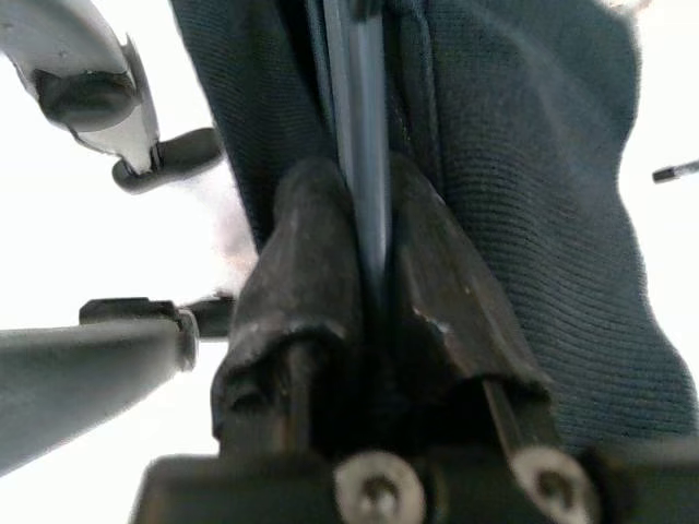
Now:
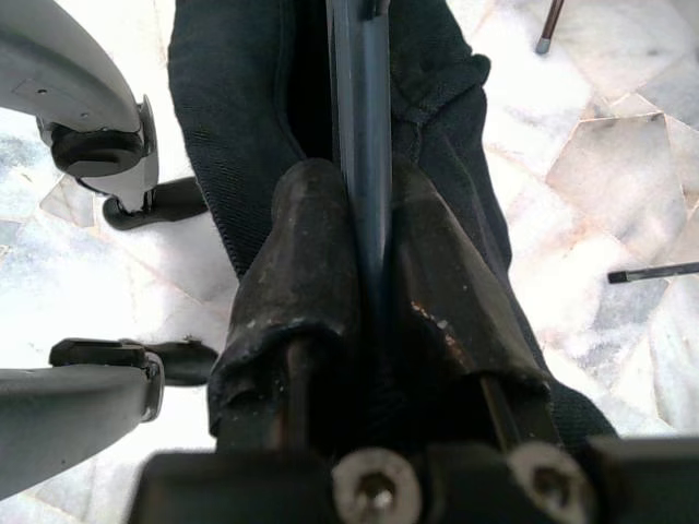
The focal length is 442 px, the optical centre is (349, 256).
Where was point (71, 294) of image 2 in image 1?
[96, 265]
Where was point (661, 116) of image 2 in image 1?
out of view
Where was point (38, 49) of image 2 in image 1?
out of view
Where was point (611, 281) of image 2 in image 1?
[656, 179]
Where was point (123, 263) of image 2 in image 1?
[142, 227]
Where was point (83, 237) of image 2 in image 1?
[97, 206]
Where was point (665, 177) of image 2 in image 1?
out of view
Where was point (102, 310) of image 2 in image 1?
[129, 277]
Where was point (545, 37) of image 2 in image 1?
out of view
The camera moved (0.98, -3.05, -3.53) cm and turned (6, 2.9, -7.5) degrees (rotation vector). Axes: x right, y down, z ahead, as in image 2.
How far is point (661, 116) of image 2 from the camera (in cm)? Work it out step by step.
In image 1: out of view, so can't triangulate
Depth by eye ≈ 94.8 cm
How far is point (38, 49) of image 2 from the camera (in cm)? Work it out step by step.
In image 1: out of view, so can't triangulate
Depth by eye ≈ 26.1 cm
